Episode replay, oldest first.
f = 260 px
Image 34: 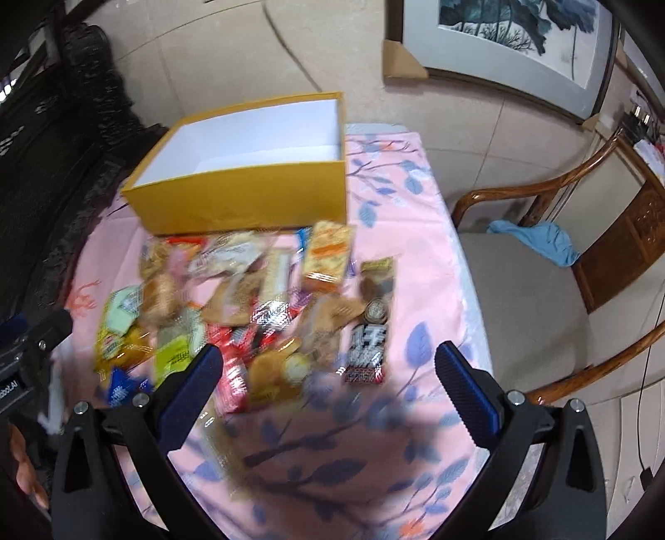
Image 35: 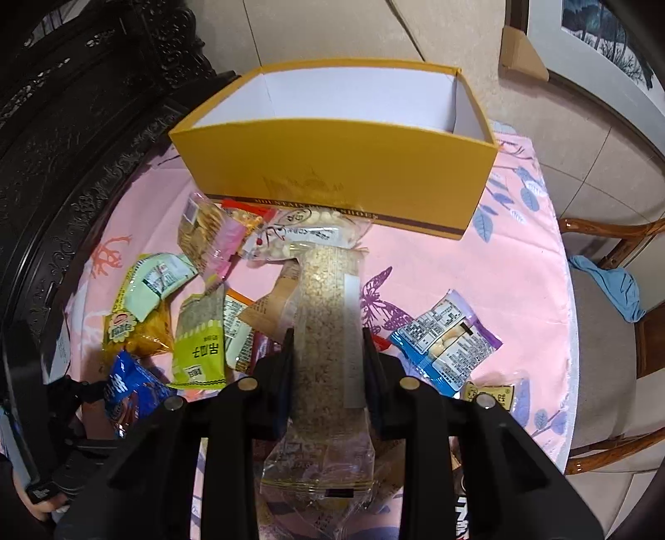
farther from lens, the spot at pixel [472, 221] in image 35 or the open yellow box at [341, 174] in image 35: spot at pixel [472, 221] in image 35
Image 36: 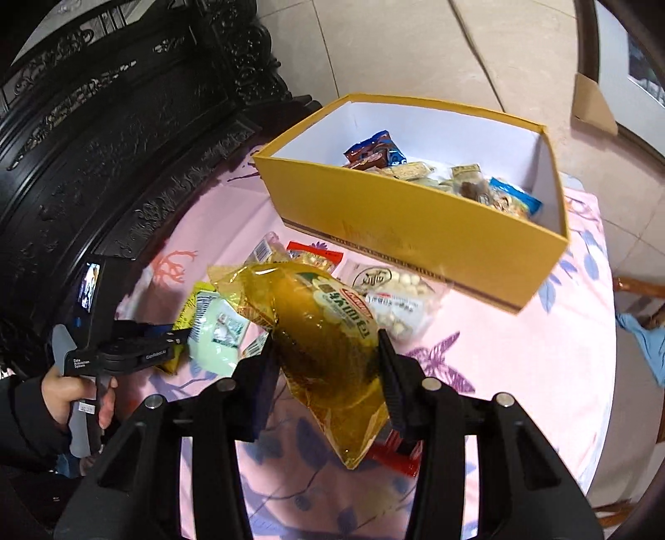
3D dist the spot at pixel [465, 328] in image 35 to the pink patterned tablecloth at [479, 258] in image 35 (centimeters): 8.8
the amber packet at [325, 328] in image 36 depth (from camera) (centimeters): 10.0
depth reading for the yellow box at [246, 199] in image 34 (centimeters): 28.9
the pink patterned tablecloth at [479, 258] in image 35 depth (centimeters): 22.9
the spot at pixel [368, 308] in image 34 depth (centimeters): 25.5
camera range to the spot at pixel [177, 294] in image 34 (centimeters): 25.3
